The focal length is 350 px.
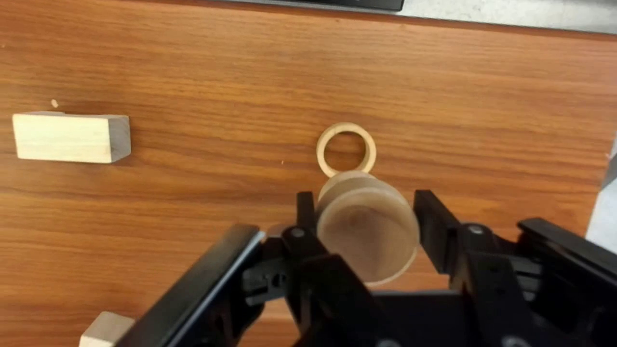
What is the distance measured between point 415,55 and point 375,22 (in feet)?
0.12

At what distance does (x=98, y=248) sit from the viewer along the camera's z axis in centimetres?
27.7

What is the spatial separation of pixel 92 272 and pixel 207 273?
23.6cm

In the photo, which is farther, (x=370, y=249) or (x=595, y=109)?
(x=595, y=109)

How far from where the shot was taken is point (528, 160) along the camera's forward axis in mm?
262

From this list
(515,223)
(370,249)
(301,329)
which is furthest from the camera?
(515,223)

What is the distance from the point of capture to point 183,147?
0.851ft

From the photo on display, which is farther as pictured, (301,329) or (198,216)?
(198,216)

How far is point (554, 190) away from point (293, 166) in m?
0.20

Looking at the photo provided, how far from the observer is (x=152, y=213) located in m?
0.27

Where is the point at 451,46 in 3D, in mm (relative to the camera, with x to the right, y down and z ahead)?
(98, -88, 243)

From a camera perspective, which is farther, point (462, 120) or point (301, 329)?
point (462, 120)

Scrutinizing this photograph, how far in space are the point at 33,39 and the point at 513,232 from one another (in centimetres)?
37.2

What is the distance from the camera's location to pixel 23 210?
10.51 inches

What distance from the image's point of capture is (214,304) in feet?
0.29

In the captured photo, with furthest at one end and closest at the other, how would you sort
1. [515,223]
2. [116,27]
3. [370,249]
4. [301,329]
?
[515,223] → [116,27] → [370,249] → [301,329]

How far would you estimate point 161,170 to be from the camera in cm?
26.3

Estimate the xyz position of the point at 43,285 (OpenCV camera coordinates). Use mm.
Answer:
(-212, 88, 282)

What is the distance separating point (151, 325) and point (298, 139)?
0.620 feet

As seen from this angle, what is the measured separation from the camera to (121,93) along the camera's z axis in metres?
0.25

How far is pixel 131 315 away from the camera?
0.949 feet

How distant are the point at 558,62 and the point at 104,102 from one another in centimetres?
32.0

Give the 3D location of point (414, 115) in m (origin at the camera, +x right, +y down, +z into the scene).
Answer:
(0.075, -0.043, 0.254)
